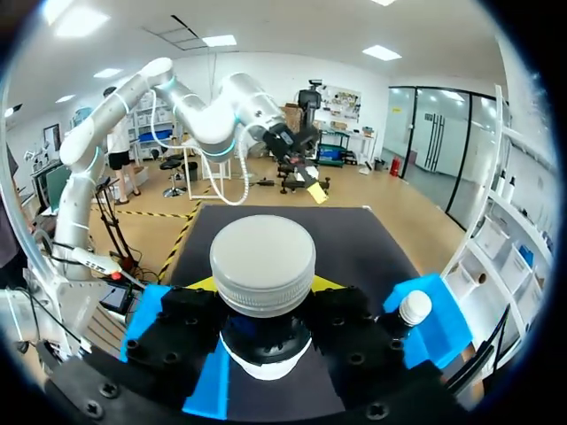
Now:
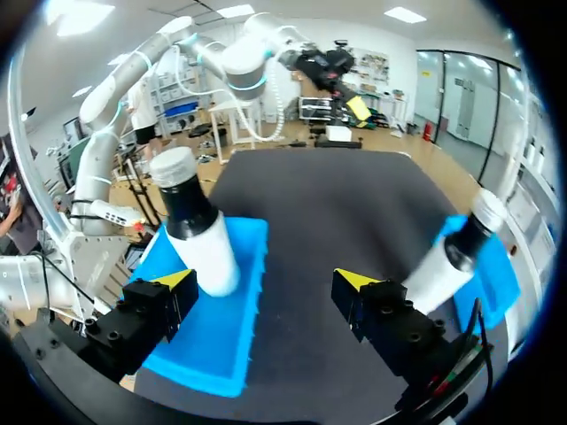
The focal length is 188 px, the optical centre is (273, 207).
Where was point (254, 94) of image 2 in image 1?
[223, 159]
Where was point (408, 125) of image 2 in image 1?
[376, 161]
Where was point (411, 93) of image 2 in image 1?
[380, 130]
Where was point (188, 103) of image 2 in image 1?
[162, 129]
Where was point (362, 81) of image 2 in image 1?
[333, 118]
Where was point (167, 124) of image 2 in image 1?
[141, 149]
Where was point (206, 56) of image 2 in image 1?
[181, 110]
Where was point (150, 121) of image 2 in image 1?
[124, 147]
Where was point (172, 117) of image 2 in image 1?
[146, 142]
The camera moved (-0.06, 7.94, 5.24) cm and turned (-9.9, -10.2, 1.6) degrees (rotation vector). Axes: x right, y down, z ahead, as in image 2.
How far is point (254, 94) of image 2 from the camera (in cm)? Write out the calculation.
Match in image 1: (223, 159)
Lens distortion: too large to triangulate
Estimated depth ≈ 42.9 cm
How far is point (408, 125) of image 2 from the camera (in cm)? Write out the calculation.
Match in image 1: (376, 161)
Lens distortion: too large to triangulate
Estimated depth ≈ 310.6 cm
